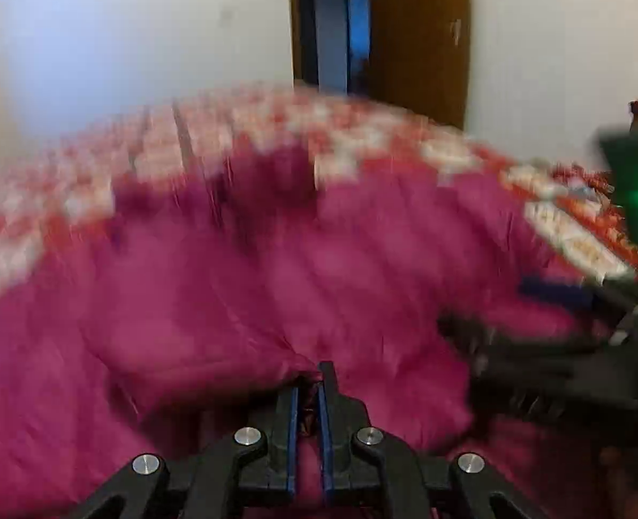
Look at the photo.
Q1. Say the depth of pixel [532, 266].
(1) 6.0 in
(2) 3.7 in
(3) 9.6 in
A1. 1

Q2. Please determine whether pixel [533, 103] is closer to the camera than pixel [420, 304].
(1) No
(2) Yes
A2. 1

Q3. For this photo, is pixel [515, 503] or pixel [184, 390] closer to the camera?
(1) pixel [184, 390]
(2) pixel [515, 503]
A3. 2

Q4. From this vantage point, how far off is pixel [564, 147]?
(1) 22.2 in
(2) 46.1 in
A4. 2

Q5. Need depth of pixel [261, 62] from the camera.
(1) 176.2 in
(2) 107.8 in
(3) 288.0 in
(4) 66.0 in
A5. 4

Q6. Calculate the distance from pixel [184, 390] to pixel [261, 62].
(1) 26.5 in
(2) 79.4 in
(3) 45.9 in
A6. 2

